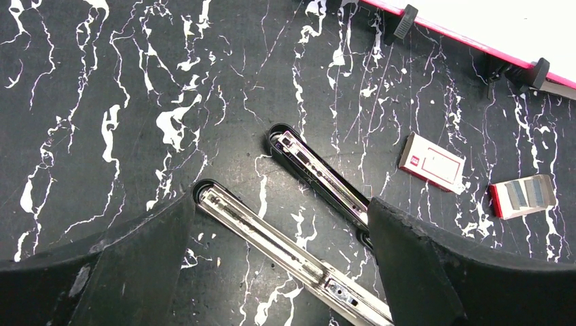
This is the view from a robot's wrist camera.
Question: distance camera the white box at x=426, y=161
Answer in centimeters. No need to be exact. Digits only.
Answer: 31

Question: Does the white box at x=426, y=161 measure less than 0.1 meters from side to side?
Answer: Yes.

